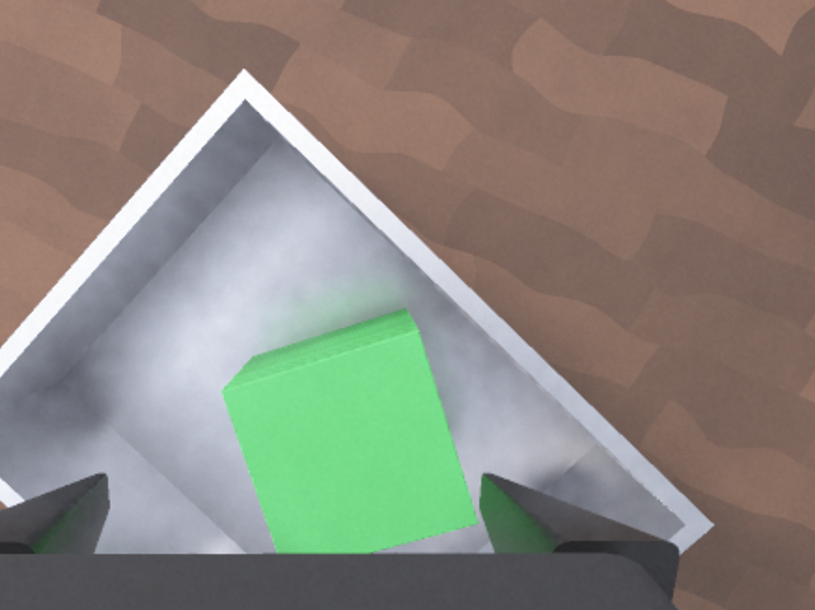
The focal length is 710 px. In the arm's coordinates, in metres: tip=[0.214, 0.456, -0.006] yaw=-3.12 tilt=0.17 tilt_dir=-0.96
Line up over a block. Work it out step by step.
Block: pixel (349, 441)
Spot straight below the gripper: (305, 451)
Gap right in the image ≈ 0.013 m
Gap up in the image ≈ 0.003 m
Image right, in the arm's axes = (cos(yaw), sin(yaw)) = (cos(-3.12), sin(-3.12)) = (-1.000, -0.022)
Image up, in the arm's axes = (-sin(yaw), cos(yaw)) = (0.022, -1.000)
Move = gap right × image right + gap up × image up = 0.013 × (-1.000, -0.022) + 0.003 × (0.022, -1.000) = (-0.013, -0.003) m
New position = tip + move = (0.214, 0.456) + (-0.013, -0.003) = (0.201, 0.453) m
Length of the move = √((-0.013)² + (-0.003)²) = 0.013 m
Lined up to begin with (within 0.02 m)? 0.013 < 0.02, so yes
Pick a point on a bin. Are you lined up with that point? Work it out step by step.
Bin: pixel (237, 295)
Spot straight below the gripper: (305, 451)
Gap right in the image ≈ -0.029 m
Gap up in the image ≈ 0.039 m
Image right, in the arm's axes = (cos(yaw), sin(yaw)) = (cos(-3.12), sin(-3.12)) = (-1.000, -0.022)
Image up, in the arm's axes = (-sin(yaw), cos(yaw)) = (0.022, -1.000)
Move = gap right × image right + gap up × image up = -0.029 × (-1.000, -0.022) + 0.039 × (0.022, -1.000) = (0.030, -0.038) m
New position = tip + move = (0.214, 0.456) + (0.030, -0.038) = (0.244, 0.418) m
Length of the move = √(0.030² + (-0.038)²) = 0.048 m
Lined up (within 0.02 m)? 0.048 ≥ 0.02, so no
